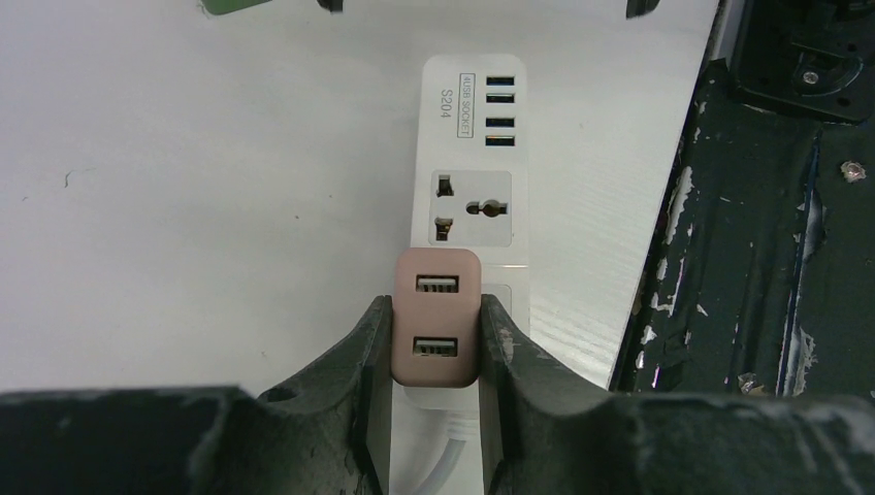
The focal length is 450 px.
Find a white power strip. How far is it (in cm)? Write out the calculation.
Location: (472, 146)
Endpoints: (415, 193), (527, 193)
Size in the image = 527 - 415 = 112 px
True size ~ 4.7 cm
Depth = focal length * true size / size in the image = 450 * 4.7 / 112 = 18.9 cm
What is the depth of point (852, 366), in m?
0.19
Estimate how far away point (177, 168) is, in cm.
24.7
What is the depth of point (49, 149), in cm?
25.6
